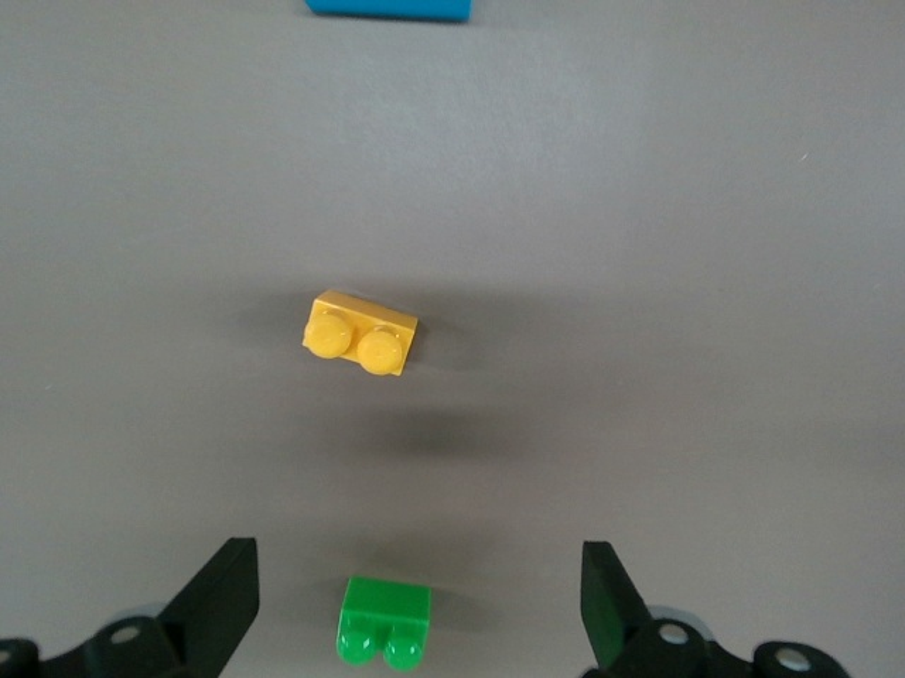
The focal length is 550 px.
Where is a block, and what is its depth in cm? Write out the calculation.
Location: (349, 328)
Edge pixels: (309, 318), (409, 349)
Size in pixels = √((409 - 309)² + (349 - 318)²) = 105 px
Real size ≈ 6.1 cm
Distance = focal length × real size / size in pixels = 550 × 6.1 / 105 = 32.0 cm
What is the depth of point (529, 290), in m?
0.36
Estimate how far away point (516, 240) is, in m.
0.35
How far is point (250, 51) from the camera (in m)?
0.32
